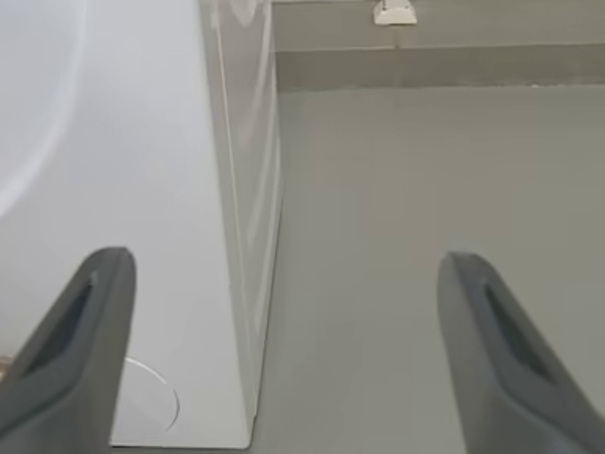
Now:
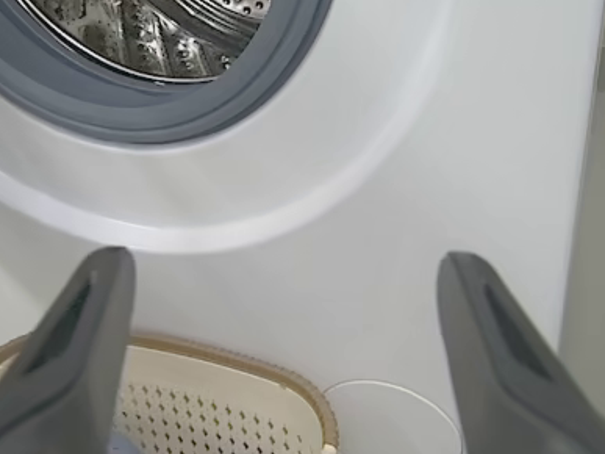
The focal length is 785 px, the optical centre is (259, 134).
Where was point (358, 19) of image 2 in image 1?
[13, 31]
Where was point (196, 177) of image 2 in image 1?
out of view
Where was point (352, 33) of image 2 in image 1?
[10, 44]
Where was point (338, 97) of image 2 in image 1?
[8, 102]
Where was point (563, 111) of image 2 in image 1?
[185, 93]
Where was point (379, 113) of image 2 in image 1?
[45, 112]
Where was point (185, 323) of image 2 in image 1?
out of view
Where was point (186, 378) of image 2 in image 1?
out of view
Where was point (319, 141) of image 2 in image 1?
out of view
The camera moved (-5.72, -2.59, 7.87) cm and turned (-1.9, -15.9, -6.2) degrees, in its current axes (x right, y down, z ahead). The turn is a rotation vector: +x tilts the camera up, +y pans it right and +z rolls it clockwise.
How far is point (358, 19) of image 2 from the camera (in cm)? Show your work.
Match in image 1: (13, 31)
Lens distortion: small
Without the rotation = (13, 31) rotated by (1.9, 15.9, 6.2) degrees = (251, -4)
Shift in x = 251 − 358 = -107 px
Pixels from centre = 251 − 259 = -8 px
Depth = (focal length × move right − pixels from centre × move ahead) / shift = (785 × (-5.72) − (-8) × 7.87) / (-107) = (-4490.2 − (-62.96)) / (-107) = -4427.24 / (-107) = 41.4 cm
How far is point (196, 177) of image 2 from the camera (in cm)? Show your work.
Match in image 1: out of view, so can't triangulate
Depth ≈ 50.9 cm
